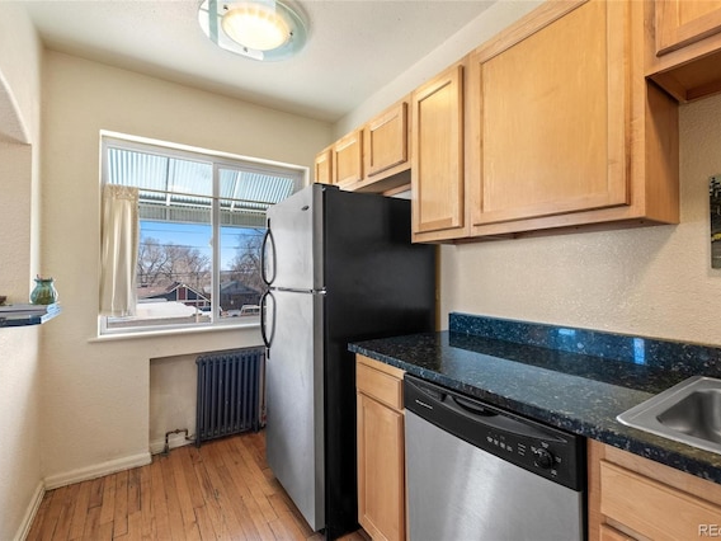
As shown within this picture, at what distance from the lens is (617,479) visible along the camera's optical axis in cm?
77

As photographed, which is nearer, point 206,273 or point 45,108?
point 45,108

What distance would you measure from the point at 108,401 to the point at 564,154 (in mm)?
2951

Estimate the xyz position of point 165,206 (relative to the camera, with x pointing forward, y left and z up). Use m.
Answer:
(2.77, 1.48, 0.49)

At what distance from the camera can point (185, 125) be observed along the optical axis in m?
2.69

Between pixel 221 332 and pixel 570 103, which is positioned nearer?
pixel 570 103

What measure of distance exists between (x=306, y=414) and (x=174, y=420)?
60.6 inches

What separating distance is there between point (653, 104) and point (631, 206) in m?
0.32

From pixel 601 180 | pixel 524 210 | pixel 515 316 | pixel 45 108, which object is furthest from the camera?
pixel 45 108

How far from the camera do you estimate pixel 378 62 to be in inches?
92.9

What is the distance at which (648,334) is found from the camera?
126 cm

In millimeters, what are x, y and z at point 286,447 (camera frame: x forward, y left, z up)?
(2013, 413, -994)

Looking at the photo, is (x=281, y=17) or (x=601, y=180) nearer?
(x=601, y=180)

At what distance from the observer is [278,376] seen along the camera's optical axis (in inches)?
83.8

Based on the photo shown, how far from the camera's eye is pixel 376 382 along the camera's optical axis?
1.57 metres

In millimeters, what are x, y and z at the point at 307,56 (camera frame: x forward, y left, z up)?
(2283, 332, 1365)

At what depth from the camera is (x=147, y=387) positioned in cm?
255

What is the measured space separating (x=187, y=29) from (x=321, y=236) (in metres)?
1.48

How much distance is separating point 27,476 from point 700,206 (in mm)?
3264

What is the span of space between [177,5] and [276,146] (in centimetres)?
125

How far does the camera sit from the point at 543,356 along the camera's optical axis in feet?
4.70

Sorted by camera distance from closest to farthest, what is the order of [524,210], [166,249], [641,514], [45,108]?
[641,514] → [524,210] → [45,108] → [166,249]

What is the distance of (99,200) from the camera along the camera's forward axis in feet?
8.00
